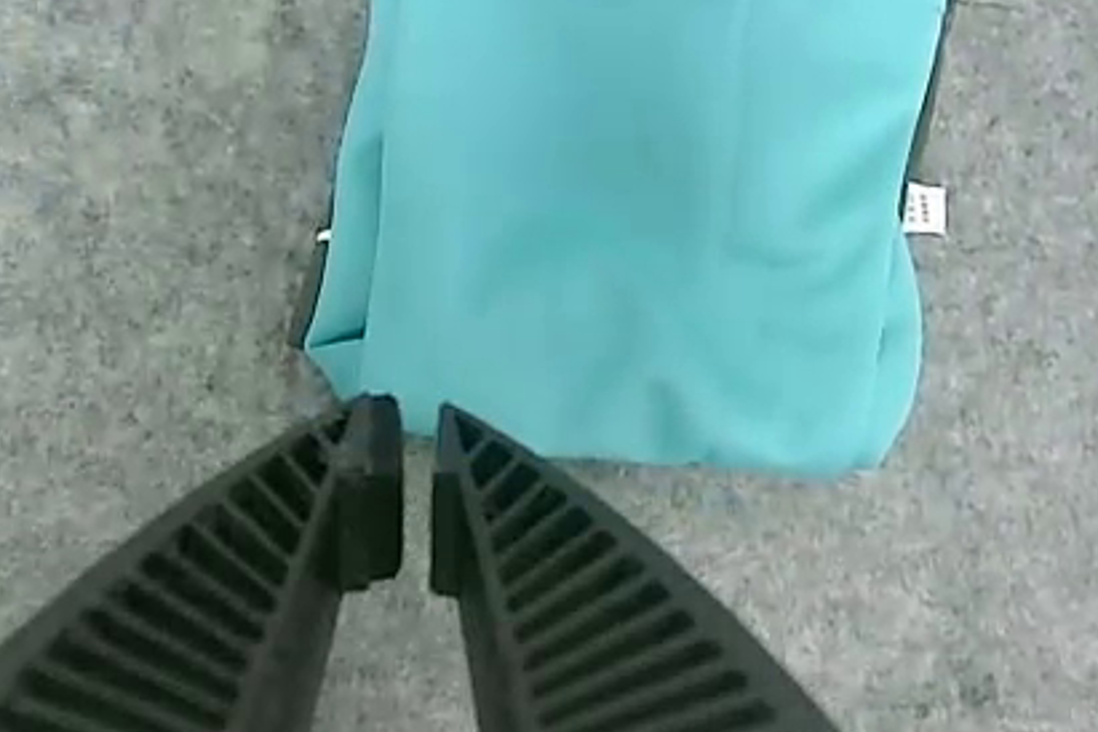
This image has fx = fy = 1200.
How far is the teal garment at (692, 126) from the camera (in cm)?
30.5
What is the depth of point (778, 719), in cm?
8.7
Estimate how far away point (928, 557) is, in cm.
35.3
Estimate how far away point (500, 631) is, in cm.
9.8
